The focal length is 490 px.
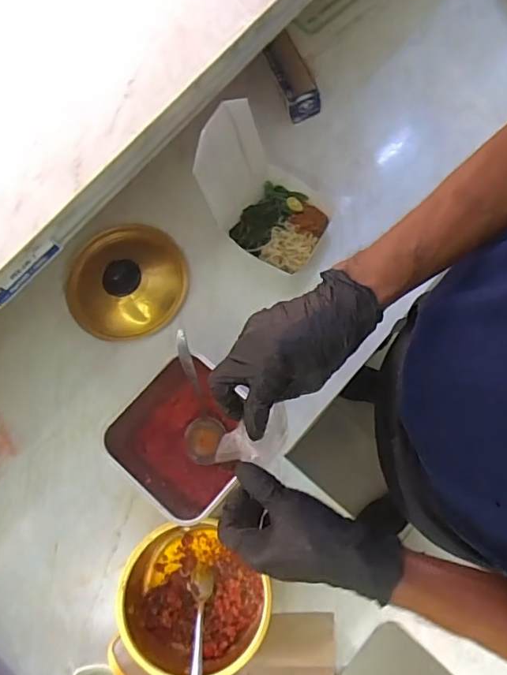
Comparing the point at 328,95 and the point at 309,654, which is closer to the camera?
the point at 309,654

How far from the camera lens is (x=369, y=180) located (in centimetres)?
75.2

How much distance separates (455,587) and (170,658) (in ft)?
1.382

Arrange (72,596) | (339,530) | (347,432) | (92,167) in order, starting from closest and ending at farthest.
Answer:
(339,530), (92,167), (72,596), (347,432)

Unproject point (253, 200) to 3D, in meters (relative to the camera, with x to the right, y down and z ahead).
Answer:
(0.004, -0.204, 0.739)

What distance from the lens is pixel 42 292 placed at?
759 mm

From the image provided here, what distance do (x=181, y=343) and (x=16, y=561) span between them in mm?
371

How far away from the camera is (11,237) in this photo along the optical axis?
1.790 feet

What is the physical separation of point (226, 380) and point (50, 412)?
0.432 meters

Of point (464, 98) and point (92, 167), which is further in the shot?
point (464, 98)

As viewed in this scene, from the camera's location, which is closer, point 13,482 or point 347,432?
point 13,482

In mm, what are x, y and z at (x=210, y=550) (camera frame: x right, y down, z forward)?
(-52, 275, 639)

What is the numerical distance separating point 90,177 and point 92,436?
354 millimetres

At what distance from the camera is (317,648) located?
23.50 inches

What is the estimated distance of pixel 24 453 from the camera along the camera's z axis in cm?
70.9

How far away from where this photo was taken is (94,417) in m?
0.717

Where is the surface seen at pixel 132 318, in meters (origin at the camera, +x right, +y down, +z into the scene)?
(-0.170, -0.026, 0.727)

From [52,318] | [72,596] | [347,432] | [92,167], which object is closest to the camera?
[92,167]

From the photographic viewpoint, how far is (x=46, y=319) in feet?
2.477

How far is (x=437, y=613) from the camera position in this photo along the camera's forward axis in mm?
319

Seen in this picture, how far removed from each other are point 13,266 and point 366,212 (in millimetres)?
475

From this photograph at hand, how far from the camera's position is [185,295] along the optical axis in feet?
2.480

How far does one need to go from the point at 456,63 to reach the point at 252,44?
0.383 meters
